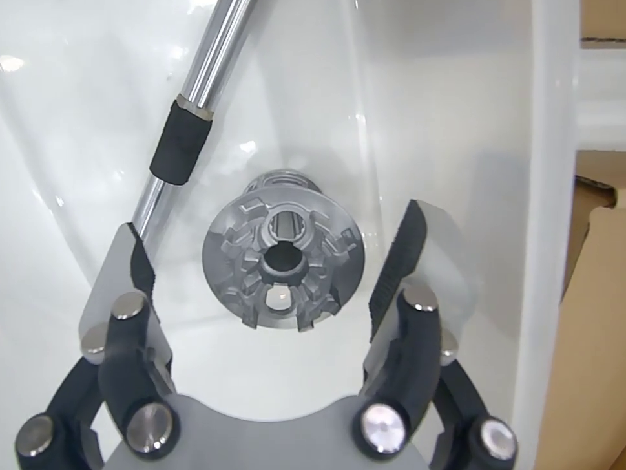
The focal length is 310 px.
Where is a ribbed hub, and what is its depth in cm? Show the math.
Location: (281, 266)
Endpoints: (225, 206), (341, 307)
Span in the image = √((341 − 225)² + (307 − 206)²) = 154 px
Physical span ≈ 5.7 cm
Depth = focal length × physical span ÷ span in the image = 310 × 5.7 ÷ 154 = 11.5 cm
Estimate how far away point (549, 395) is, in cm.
21.6
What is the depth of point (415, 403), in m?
0.063
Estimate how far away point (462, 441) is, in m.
0.066
